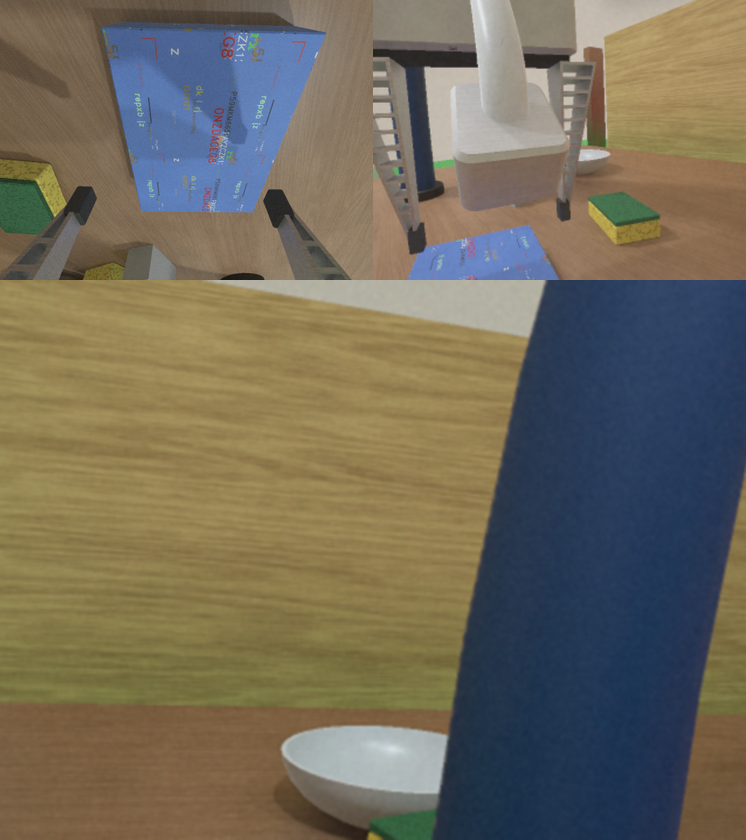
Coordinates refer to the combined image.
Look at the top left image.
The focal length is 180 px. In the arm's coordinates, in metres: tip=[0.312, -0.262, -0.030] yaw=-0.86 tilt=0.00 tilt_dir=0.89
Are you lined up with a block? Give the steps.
Block: pixel (148, 265)
Spot straight below the gripper: (181, 154)
Error right in the image: about -0.045 m
Error up in the image: about -0.208 m
Image right, in the arm's axes = (cos(yaw), sin(yaw)) = (cos(-0.86), sin(-0.86)) = (0.652, -0.758)
Image up, in the arm's axes = (-sin(yaw), cos(yaw)) = (0.758, 0.652)
Move = error right * image right + error up * image up = -0.045 * (0.652, -0.758) + (-0.208) * (0.758, 0.652) = (-0.187, -0.102) m
Target = tip + move = (0.312, -0.262) + (-0.187, -0.102) = (0.125, -0.364) m
Length of the move = sqrt((-0.187)^2 + (-0.102)^2) = 0.213 m
Lined up (within 0.02 m)? 0.213 >= 0.02, so no
